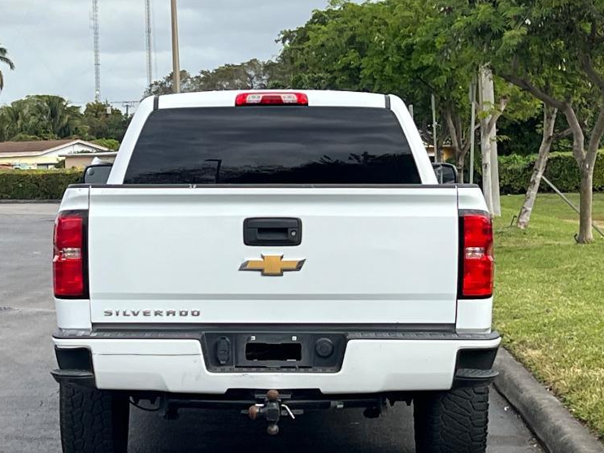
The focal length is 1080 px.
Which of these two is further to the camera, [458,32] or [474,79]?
[474,79]

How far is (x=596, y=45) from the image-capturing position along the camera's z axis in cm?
1630

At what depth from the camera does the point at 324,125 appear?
20.4ft

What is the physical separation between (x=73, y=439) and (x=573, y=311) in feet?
18.8

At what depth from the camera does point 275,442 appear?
648 cm

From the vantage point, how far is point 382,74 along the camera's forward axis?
93.0 ft

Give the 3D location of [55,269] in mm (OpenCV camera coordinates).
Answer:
(-1157, 202, 5023)

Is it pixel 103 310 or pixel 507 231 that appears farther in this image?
pixel 507 231

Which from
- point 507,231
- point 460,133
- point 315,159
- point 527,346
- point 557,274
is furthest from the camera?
point 460,133

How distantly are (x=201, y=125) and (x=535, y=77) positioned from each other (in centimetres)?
1252

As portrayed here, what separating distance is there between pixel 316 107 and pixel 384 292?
1.61 m

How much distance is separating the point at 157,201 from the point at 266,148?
52.4 inches

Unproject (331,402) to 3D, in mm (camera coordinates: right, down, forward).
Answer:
(139, 831, 5094)

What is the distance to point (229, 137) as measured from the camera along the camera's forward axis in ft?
20.3

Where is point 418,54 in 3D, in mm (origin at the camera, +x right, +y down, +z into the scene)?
(2796, -4151, 26271)

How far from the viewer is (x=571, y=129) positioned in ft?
62.6

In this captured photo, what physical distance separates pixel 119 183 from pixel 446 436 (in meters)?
2.24

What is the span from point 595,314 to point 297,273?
5.41 meters

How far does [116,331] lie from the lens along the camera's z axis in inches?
197

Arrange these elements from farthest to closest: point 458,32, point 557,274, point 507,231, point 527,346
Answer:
1. point 507,231
2. point 458,32
3. point 557,274
4. point 527,346

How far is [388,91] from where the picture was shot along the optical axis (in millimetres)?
29241

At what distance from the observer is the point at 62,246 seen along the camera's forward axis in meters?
4.97

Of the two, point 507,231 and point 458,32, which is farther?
point 507,231
